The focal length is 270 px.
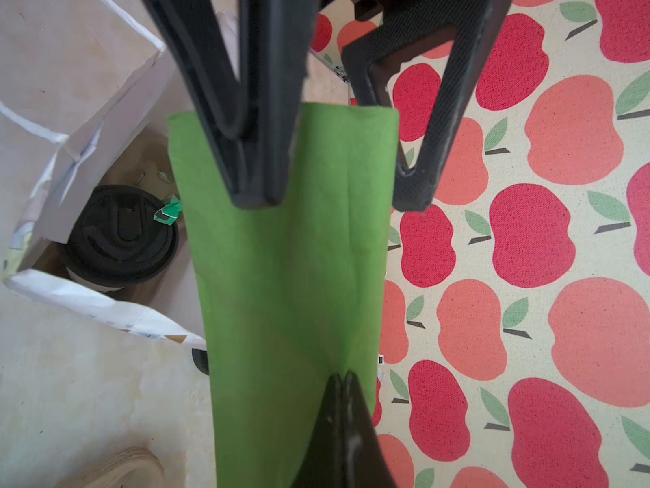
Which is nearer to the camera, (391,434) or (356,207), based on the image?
(356,207)

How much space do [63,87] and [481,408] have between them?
27.86 inches

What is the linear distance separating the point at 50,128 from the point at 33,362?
0.977ft

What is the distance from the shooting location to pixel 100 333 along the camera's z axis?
352 mm

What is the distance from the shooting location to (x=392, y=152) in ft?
0.270

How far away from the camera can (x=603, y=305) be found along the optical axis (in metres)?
0.430

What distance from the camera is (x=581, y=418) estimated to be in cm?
44.3

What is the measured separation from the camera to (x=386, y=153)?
0.266 feet

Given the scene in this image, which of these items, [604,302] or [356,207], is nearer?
[356,207]

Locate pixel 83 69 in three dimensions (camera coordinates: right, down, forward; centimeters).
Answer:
(-12.7, -8.6, 14.8)

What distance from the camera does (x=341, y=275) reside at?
0.301 feet

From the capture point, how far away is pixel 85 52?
150 mm

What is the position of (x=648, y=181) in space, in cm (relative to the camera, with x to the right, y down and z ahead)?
(51.3, -9.2, 39.6)

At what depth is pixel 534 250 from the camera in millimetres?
494

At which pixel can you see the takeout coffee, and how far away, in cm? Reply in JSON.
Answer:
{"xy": [120, 236], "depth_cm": 24.9}

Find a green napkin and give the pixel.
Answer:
[294,274]

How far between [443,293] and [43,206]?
0.623 meters

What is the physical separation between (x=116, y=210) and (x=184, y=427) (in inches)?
12.37

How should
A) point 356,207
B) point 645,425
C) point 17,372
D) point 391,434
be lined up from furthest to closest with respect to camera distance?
point 391,434 > point 645,425 > point 17,372 > point 356,207
